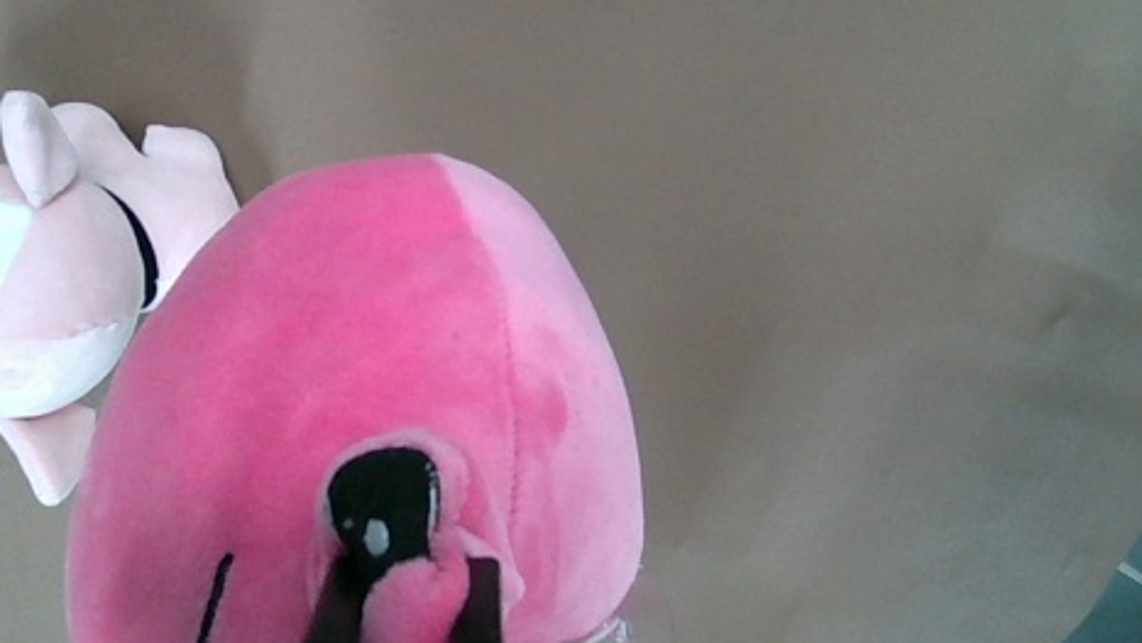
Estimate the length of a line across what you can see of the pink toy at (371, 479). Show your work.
Physical size ≈ 11.1 cm
Edge pixels: (134, 344), (608, 615)
Size in pixels = √((608 - 134)² + (615 - 344)²) = 546 px
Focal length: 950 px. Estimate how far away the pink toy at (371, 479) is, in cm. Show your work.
Depth = focal length × physical size / size in pixels = 950 × 11.1 / 546 = 19.3 cm
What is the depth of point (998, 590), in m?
0.698
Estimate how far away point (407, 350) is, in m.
0.176
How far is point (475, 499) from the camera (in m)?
0.156
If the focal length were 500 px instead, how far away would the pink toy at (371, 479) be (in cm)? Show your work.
Depth = focal length × physical size / size in pixels = 500 × 11.1 / 546 = 10.2 cm
